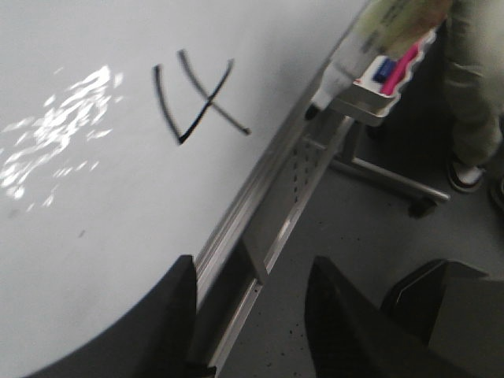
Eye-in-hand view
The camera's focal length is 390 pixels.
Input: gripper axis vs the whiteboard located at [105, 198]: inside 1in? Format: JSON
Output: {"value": false}
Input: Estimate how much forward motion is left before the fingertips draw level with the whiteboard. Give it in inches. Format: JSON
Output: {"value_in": 4}
